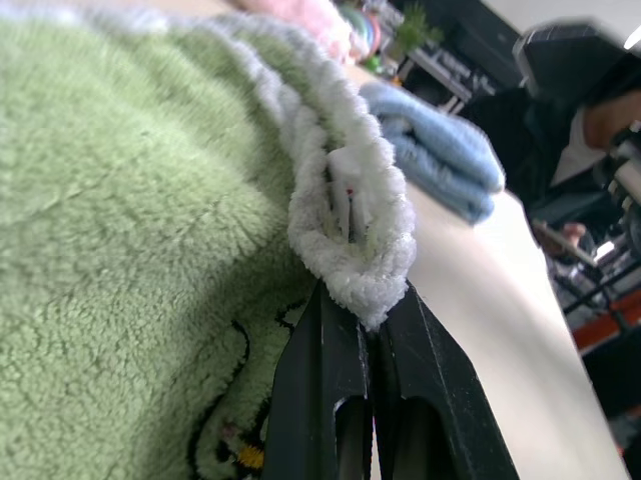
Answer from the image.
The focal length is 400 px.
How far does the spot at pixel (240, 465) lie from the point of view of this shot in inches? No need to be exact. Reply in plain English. Its depth is about 3 in.
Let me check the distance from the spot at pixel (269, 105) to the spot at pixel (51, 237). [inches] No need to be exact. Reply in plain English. ~3 in
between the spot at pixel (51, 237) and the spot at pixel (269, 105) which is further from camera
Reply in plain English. That's the spot at pixel (269, 105).
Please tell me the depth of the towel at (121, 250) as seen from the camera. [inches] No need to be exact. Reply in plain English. It's roughly 3 in from the lens.
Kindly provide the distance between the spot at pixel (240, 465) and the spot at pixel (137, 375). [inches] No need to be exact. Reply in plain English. Somewhere around 1 in.
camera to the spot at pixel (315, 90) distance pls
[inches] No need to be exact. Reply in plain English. Close to 4 in.
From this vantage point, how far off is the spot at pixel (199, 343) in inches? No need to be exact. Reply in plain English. Close to 3 in.
